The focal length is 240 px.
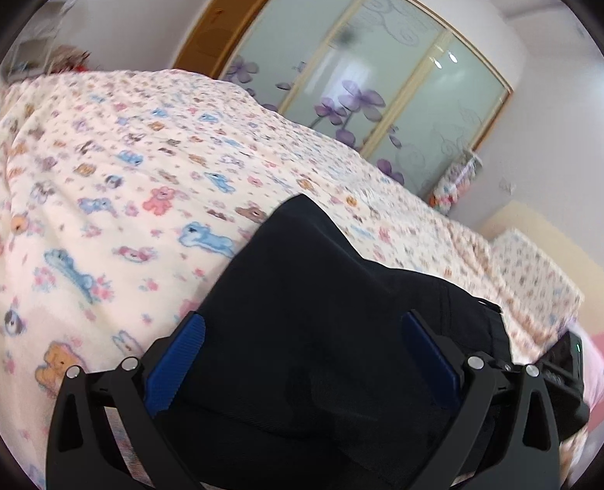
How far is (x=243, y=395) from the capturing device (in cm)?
12.1

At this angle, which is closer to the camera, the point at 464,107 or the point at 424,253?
the point at 424,253

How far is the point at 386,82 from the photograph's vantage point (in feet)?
5.36

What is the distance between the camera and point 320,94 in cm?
178.1

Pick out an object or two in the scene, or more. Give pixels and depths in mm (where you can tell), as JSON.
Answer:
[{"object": "matching pillow", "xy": [536, 273]}, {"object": "cream blanket", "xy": [111, 196], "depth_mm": 170}, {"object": "black pants", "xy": [323, 312], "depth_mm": 174}]

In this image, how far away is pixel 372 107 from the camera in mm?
1775

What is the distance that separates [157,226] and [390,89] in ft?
7.24

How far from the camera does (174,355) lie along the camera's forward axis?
0.08 meters

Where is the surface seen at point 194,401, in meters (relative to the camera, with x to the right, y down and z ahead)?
(-0.065, 0.093, 0.108)

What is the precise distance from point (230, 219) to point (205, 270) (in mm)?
80

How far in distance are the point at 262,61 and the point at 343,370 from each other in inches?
92.86

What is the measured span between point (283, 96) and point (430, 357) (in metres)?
2.23

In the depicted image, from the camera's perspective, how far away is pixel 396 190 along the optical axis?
3.439 feet

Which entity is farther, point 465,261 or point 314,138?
point 314,138

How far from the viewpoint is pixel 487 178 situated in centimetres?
151.6

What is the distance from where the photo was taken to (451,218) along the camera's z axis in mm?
1794

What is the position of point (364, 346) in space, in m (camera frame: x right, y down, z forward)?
(0.048, 0.077, 0.164)

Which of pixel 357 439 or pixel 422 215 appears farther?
pixel 422 215
